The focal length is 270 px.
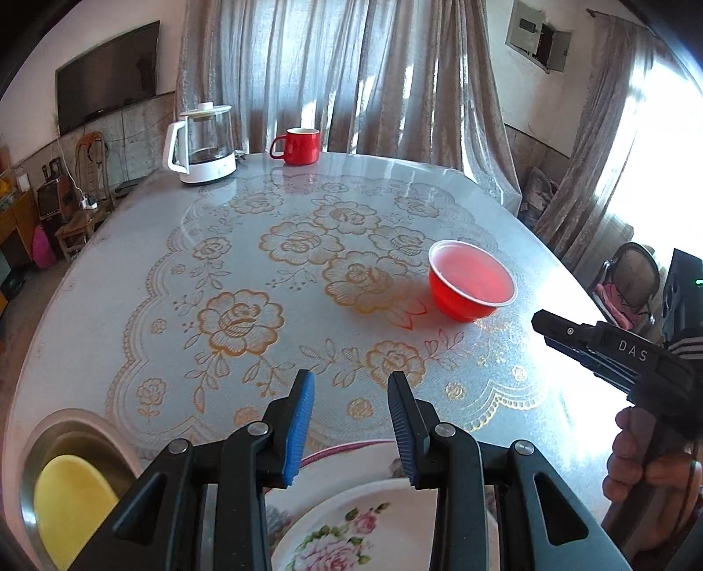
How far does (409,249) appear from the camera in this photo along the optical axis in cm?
38.6

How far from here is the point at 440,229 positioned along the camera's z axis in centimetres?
44.6

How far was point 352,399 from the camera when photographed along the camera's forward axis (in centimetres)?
21.9

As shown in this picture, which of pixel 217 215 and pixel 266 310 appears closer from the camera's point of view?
pixel 266 310

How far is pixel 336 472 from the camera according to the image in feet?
0.467

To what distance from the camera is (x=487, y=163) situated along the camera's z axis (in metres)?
1.512

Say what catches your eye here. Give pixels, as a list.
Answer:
- yellow bowl [67,505]

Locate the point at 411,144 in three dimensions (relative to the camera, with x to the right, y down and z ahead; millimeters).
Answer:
(408, -1058, 1497)

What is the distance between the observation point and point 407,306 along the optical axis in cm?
30.4

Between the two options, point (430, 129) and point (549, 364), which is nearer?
point (549, 364)

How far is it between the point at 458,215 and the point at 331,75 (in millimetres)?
1448

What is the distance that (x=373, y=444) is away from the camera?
0.515 ft

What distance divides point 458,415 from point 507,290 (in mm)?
160

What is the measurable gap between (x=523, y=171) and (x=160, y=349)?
2.946m

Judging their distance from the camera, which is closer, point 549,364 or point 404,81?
point 549,364

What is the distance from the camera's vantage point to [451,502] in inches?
1.91

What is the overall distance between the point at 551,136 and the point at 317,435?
10.002 ft

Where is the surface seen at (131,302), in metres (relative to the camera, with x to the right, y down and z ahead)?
(-0.263, -0.006, 0.248)
